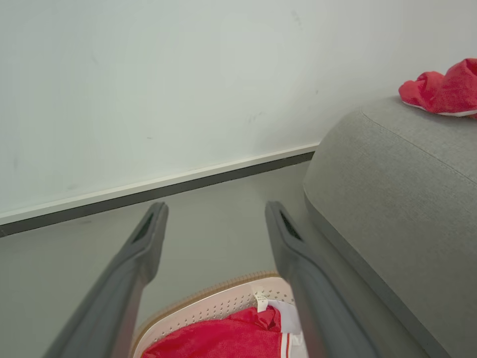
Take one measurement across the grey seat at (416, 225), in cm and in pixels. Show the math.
Physical span ≈ 41.3 cm
Endpoints: (416, 109), (416, 338)
Apparent span = 338 − 109 = 229 px
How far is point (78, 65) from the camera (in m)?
0.43
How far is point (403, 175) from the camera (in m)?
0.38
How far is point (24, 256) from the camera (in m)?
0.56
